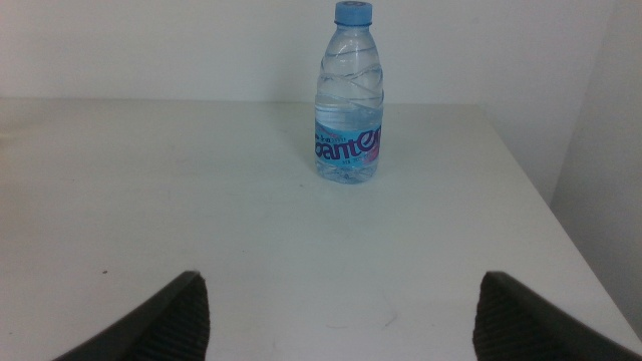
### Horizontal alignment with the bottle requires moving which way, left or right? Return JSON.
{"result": "right"}

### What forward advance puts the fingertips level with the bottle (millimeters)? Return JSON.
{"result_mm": 311}

